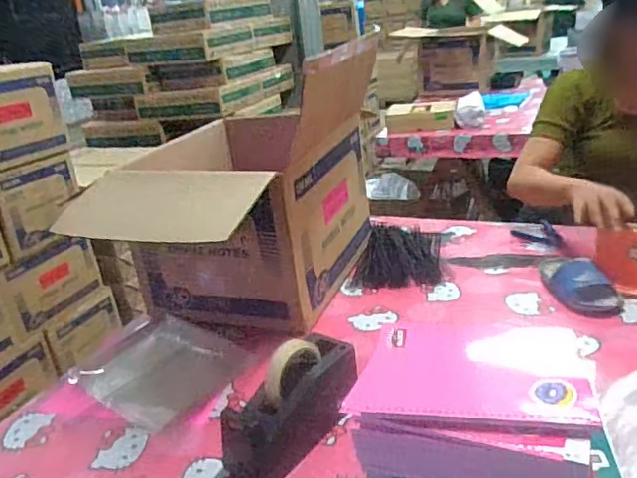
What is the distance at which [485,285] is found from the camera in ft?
3.577

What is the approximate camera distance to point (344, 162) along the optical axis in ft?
3.734

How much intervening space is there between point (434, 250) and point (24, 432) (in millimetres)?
828

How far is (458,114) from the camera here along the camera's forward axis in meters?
2.295

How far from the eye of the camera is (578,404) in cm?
49.9

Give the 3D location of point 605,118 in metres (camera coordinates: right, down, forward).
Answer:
(0.685, -0.287, 1.353)

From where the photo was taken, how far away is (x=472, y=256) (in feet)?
3.932

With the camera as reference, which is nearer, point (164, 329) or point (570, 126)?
point (164, 329)

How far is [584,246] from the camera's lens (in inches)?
45.55

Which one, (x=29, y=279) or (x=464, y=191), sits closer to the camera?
(x=29, y=279)

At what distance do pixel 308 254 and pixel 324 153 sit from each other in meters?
0.184

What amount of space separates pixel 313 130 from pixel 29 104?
1540 millimetres

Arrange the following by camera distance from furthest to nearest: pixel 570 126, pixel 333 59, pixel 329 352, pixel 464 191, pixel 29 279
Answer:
1. pixel 464 191
2. pixel 29 279
3. pixel 570 126
4. pixel 333 59
5. pixel 329 352

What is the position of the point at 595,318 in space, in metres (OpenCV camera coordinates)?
(0.460, 0.132, 0.940)

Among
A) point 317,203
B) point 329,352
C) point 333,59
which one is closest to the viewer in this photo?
point 329,352

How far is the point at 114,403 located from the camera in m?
0.881

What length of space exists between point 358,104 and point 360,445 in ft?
2.505

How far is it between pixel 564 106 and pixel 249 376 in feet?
3.120

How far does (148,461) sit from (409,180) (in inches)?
87.20

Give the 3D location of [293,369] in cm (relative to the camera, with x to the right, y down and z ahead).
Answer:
(-3.2, 16.7, 72.8)

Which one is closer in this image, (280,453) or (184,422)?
(280,453)

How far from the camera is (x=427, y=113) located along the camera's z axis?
2.381 metres

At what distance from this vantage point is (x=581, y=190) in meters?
1.040
